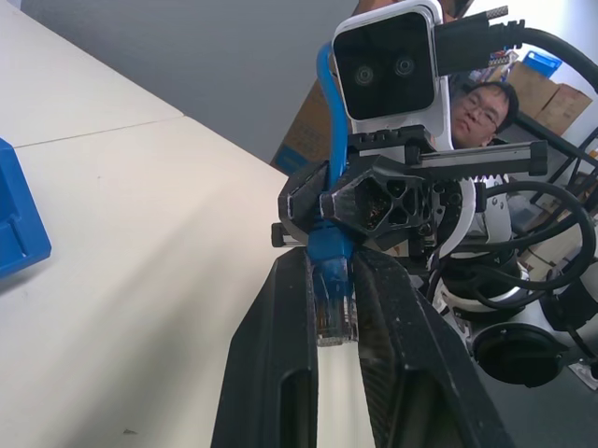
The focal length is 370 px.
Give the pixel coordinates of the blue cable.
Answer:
[329,252]

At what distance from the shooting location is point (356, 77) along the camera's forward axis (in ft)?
0.510

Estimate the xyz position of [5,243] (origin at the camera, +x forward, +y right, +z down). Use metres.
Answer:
(0.203, -0.164, 0.010)

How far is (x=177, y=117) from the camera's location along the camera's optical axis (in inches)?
24.61

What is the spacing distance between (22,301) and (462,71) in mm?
262

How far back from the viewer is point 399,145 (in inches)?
5.96

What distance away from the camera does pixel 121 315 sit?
245mm

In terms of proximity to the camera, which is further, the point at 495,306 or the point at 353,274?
the point at 495,306

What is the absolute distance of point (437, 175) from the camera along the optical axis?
0.454ft

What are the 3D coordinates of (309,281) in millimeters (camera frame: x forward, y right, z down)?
(79, 2, 12)

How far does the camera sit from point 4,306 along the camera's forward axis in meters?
0.207

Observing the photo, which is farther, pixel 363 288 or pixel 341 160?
pixel 341 160

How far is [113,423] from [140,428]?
14mm

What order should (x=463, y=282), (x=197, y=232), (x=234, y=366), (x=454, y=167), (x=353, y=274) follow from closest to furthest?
(x=234, y=366), (x=353, y=274), (x=454, y=167), (x=463, y=282), (x=197, y=232)

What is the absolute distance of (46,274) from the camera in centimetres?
23.7

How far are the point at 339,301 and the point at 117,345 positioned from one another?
7.51 inches

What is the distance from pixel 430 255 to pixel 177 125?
20.76 inches

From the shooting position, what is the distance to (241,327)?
69mm
